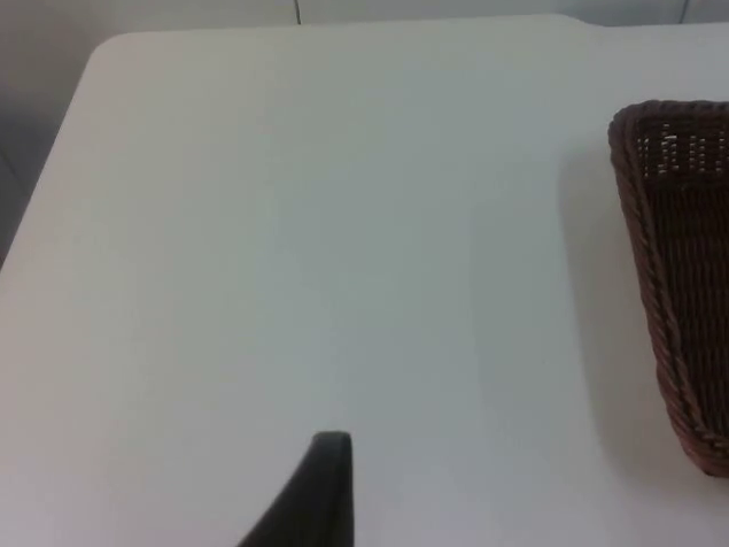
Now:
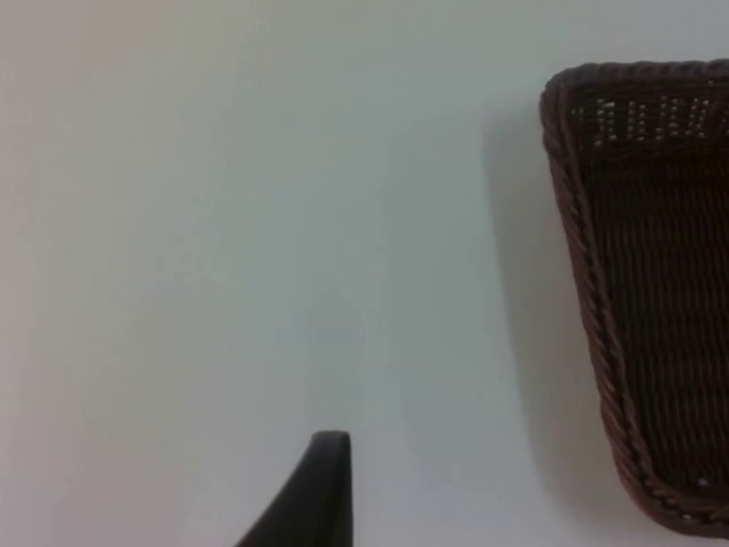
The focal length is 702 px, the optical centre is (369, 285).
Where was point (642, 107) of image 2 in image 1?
[702, 141]
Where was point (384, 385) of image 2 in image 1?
[462, 357]
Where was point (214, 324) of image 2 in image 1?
[318, 300]
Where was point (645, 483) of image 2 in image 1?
[695, 429]
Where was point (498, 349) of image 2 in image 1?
[566, 336]
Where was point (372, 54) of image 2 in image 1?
[463, 102]
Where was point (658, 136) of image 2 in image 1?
[717, 168]
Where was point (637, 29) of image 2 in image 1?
[702, 89]
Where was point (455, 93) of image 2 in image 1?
[534, 133]
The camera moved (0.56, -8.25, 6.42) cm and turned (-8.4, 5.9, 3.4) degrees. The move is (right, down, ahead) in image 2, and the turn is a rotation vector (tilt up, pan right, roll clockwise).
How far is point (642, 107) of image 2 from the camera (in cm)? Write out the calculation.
In image 1: (702, 141)
Lens distortion: small
Without the rotation = (702, 141) rotated by (8.4, -5.9, -3.4) degrees = (617, 20)
Parallax in y = 20 − 107 = -87 px
Pixels from centre = 20 − 285 = -265 px
Depth = (focal length × move down − pixels from centre × move ahead) ÷ parallax = (702 × (-8.25) − (-265) × 6.42) ÷ (-87) = (-5791.5 − (-1701.3)) ÷ (-87) = -4090.2 ÷ (-87) = 47.0 cm
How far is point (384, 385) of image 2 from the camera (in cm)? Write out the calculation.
In image 1: (462, 357)
Lens distortion: small
Without the rotation = (462, 357) rotated by (8.4, -5.9, -3.4) degrees = (390, 250)
Parallax in y = 250 − 385 = -135 px
Pixels from centre = 250 − 285 = -35 px
Depth = (focal length × move down − pixels from centre × move ahead) ÷ parallax = (702 × (-8.25) − (-35) × 6.42) ÷ (-135) = (-5791.5 − (-224.7)) ÷ (-135) = -5566.8 ÷ (-135) = 41.2 cm
